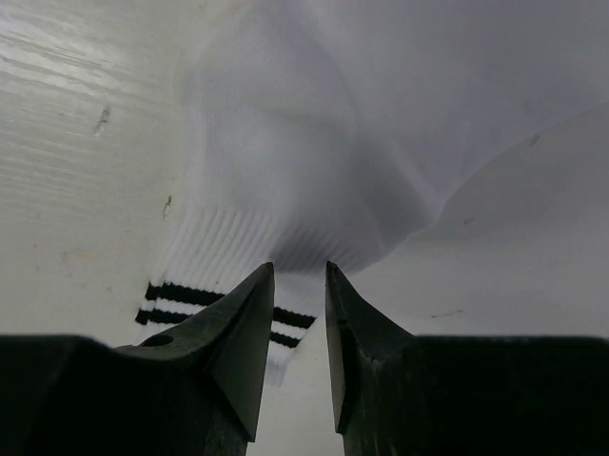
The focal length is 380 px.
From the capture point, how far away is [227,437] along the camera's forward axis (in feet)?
0.258

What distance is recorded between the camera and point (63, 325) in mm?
175

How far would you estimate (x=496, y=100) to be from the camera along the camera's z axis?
12.1 cm

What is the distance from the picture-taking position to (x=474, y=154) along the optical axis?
13.3 cm

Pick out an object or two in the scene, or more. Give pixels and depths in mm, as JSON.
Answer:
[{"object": "pale cream knitted sock", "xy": [284, 170], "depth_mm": 130}]

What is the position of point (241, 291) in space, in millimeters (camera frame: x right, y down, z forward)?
(-21, 20, 112)

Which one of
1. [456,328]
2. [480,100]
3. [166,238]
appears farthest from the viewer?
[456,328]

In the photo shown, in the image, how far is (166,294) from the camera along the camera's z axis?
0.163 meters

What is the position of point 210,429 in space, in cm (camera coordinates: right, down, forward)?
(-1.9, 3.8, 6.9)

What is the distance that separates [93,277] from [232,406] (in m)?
0.110

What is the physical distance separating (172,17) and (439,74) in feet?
0.255

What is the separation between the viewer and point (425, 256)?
0.544ft

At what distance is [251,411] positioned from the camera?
104 millimetres

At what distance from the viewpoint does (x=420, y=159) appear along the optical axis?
133 millimetres

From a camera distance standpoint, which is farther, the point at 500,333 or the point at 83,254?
the point at 500,333

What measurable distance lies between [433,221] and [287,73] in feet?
0.274

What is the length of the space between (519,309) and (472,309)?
0.090 ft

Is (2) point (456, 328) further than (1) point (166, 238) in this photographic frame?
Yes
